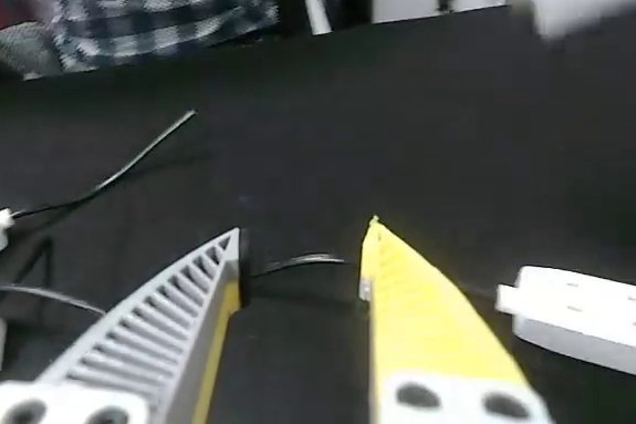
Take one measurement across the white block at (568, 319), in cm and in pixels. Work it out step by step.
Real span ≈ 3.3 cm
Endpoints: (561, 353), (579, 273)
Apparent span = √((579 − 561)² + (353 − 273)²) = 82 px
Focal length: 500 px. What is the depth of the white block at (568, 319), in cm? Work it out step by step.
Depth = focal length × real span ÷ apparent span = 500 × 3.3 ÷ 82 = 20.1 cm
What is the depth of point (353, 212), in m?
0.279
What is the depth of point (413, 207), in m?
0.276
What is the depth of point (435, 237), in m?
0.259
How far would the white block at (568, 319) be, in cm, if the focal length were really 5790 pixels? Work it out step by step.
Depth = focal length × real span ÷ apparent span = 5790 × 3.3 ÷ 82 = 233.0 cm
